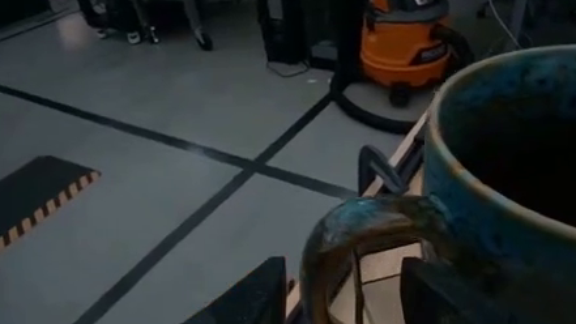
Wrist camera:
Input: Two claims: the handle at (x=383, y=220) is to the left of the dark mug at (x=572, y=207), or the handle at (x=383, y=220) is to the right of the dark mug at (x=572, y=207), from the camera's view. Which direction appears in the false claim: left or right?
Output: right
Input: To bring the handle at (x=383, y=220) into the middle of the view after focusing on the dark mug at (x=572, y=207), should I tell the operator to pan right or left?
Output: left
